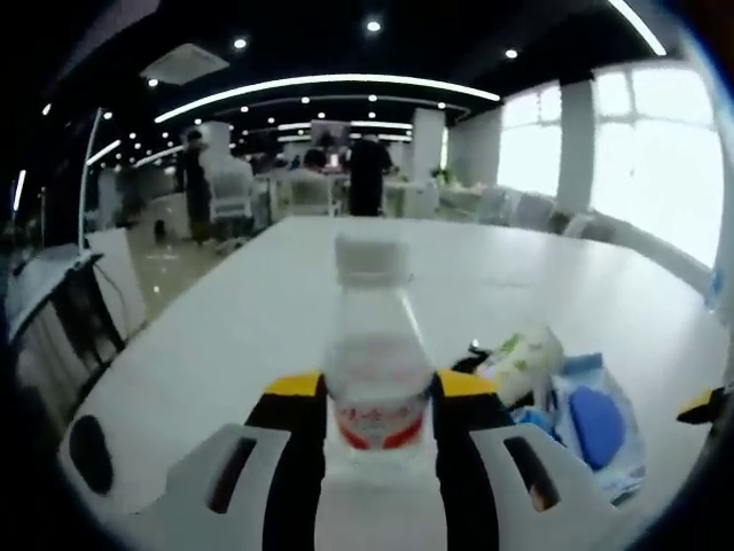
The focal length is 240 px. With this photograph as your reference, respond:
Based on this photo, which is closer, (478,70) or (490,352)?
(490,352)

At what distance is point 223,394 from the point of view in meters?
0.20

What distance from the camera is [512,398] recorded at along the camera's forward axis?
0.17m

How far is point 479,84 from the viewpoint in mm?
3117

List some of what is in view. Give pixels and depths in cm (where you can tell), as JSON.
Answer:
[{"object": "clear water bottle", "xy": [376, 367]}, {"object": "white table", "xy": [275, 299], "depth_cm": 38.6}]

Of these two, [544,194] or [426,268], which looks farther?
[544,194]

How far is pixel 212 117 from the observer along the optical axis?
3.67 meters

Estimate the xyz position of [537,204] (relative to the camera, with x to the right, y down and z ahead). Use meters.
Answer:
(1.639, -0.655, 2.049)

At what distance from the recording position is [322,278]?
18.33 inches

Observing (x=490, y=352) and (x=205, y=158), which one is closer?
(x=490, y=352)

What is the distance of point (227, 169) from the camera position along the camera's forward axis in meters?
2.10

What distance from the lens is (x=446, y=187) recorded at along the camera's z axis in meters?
3.07

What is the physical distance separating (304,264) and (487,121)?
5.15 m

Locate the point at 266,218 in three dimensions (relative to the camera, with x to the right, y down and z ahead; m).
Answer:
(-1.580, -0.717, 3.183)

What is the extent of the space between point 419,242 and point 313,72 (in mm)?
4060

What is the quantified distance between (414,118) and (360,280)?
586.3 cm

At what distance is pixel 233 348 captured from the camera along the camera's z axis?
0.864ft

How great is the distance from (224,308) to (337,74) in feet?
14.03
